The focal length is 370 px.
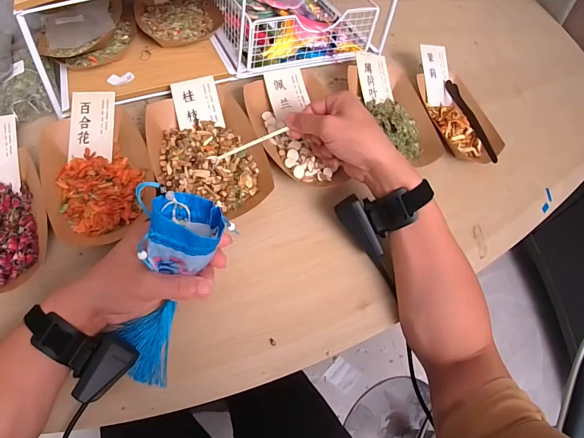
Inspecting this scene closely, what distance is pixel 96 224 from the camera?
0.343 meters

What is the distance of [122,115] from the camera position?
0.399 m

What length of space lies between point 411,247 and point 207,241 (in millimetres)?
200

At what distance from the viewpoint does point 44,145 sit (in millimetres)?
346

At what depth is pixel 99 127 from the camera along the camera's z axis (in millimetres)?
384

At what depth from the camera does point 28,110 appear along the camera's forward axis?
1.238 ft

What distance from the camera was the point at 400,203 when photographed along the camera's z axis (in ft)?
1.150

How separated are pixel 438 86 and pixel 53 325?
0.611 metres

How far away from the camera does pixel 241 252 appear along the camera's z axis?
1.280 ft

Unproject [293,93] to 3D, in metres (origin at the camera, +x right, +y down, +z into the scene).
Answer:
(0.007, -0.163, 0.471)

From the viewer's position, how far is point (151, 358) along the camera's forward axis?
320mm

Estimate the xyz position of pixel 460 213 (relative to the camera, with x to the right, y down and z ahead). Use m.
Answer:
(0.232, 0.000, 0.470)

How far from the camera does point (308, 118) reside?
0.367 metres

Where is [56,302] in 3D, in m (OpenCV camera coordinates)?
(-0.190, 0.077, 0.261)
